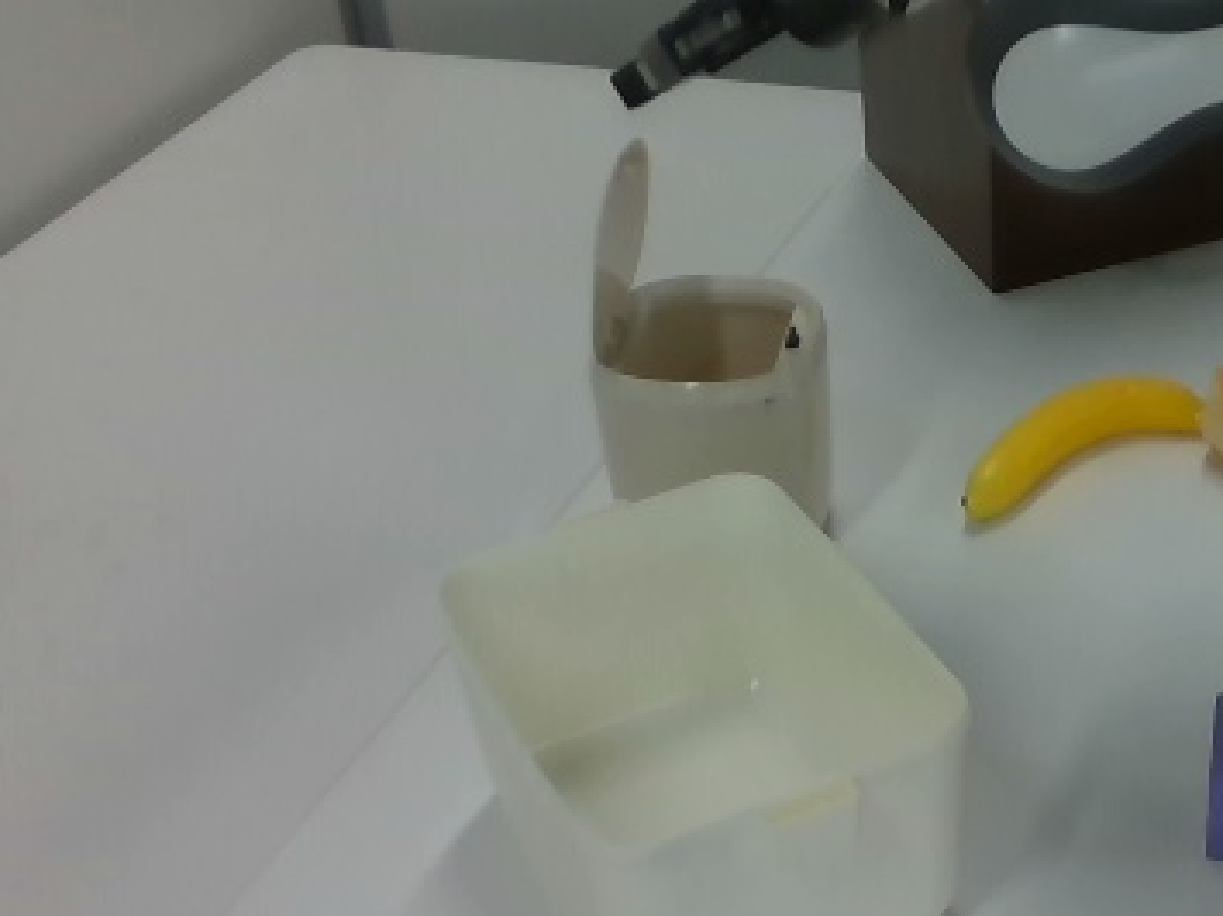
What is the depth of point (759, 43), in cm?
106.1
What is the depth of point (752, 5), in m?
1.030
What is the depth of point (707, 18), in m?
1.044
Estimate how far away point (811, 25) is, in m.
1.029
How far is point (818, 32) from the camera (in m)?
1.035
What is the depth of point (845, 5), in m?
1.015
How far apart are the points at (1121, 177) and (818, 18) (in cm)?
19.3
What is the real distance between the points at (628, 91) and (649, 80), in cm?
1.6
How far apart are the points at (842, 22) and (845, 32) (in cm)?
1.3
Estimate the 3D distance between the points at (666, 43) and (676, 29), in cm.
0.9
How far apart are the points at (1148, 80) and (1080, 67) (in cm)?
2.9
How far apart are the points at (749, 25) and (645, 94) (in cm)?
10.6
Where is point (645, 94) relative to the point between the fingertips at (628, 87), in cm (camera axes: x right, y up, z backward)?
1.0, -0.7, 1.2
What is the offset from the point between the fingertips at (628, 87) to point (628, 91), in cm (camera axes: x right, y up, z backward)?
0.2, -0.6, 1.7
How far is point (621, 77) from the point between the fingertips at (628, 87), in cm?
1.9
